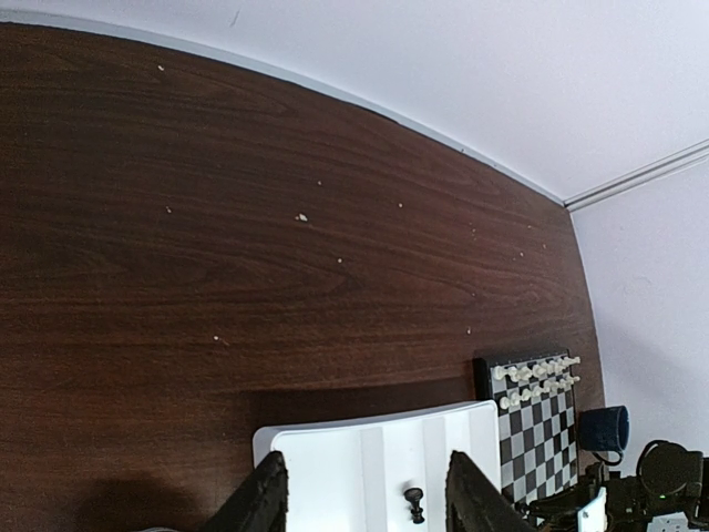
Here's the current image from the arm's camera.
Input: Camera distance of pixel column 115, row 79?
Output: Somewhere near 26.1 cm.
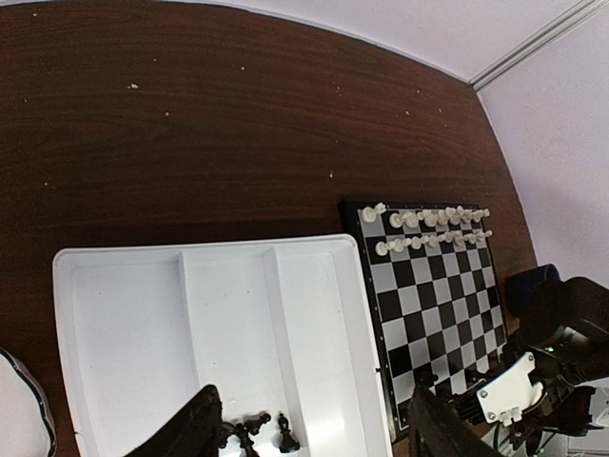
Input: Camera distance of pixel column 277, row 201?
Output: Somewhere near 33.2 cm.
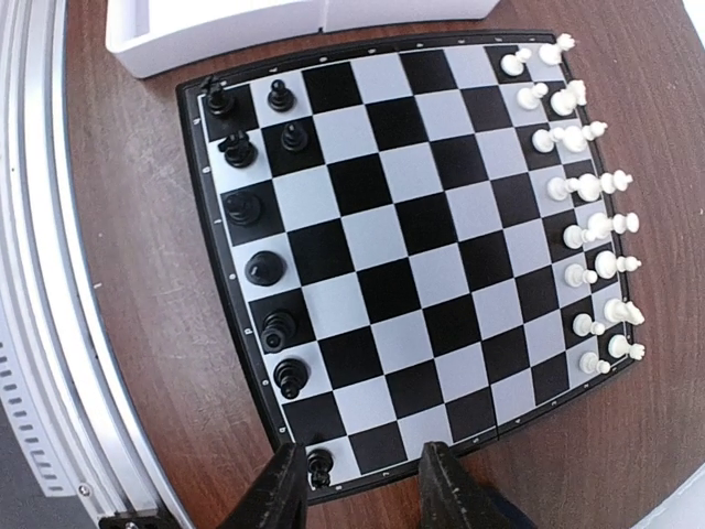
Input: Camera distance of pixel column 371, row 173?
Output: Somewhere near 21.1 cm.
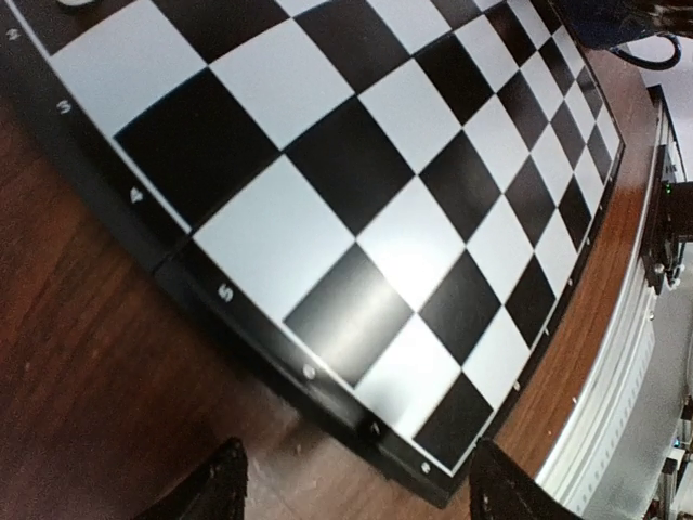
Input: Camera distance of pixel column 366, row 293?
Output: Somewhere near 10.7 cm.
